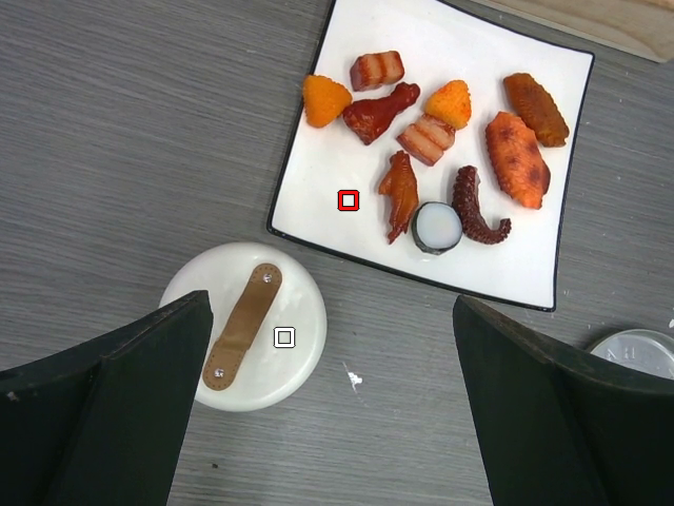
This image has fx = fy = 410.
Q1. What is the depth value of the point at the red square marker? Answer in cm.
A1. 28.6 cm

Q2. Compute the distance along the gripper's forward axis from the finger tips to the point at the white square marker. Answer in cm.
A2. 4.2 cm

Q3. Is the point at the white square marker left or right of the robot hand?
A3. left

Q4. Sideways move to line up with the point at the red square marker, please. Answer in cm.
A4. right 0.9 cm

